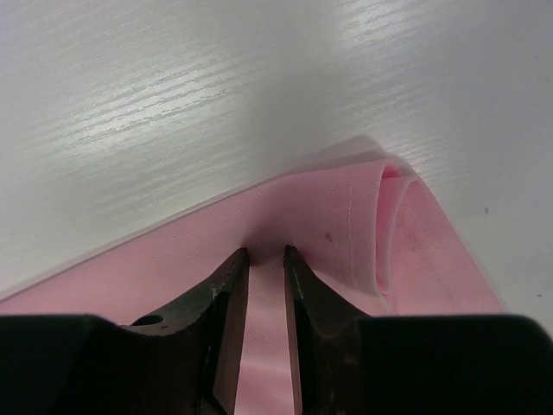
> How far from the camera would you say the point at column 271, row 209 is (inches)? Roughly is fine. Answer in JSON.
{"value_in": 5}
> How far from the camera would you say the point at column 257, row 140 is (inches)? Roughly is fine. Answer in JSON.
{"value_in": 5}
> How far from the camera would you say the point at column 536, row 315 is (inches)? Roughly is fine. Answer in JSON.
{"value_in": 6}
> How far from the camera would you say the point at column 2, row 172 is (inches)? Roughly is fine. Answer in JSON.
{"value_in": 6}
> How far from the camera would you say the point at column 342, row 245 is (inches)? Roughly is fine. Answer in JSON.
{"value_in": 6}
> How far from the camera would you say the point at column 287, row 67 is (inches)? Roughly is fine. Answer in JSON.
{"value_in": 5}
